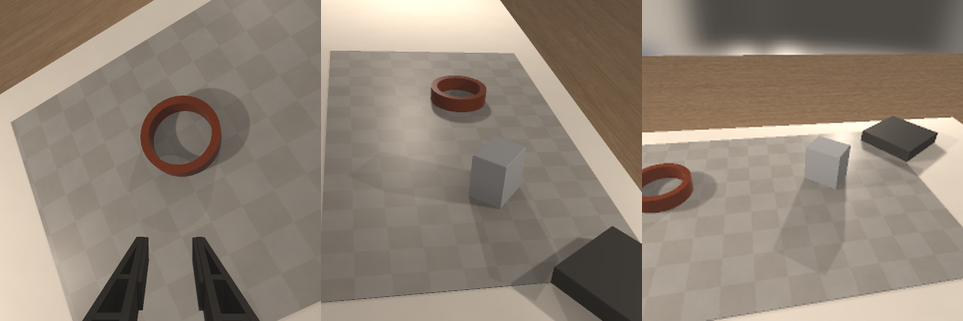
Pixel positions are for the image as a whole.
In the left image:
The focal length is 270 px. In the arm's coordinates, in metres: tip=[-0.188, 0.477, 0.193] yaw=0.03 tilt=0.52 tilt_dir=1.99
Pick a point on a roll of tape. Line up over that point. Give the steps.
Roll of tape: pixel (171, 109)
Spot straight below the gripper: (213, 234)
Error right in the picture ≈ -0.043 m
Error up in the picture ≈ 0.151 m
Picture right, in the arm's axes = (cos(yaw), sin(yaw)) = (cos(0.03), sin(0.03)) = (1.000, 0.030)
Picture up, in the arm's axes = (-sin(yaw), cos(yaw)) = (-0.030, 1.000)
Move = error right · picture right + error up · picture up = -0.043 · (1.000, 0.030) + 0.151 · (-0.030, 1.000) = (-0.048, 0.150) m
Target = tip + move = (-0.188, 0.477) + (-0.048, 0.150) = (-0.236, 0.627) m
Length of the move = √((-0.048)² + 0.150²) = 0.157 m
Lined up before moving (within 0.02 m)? 0.157 ≥ 0.02, so no
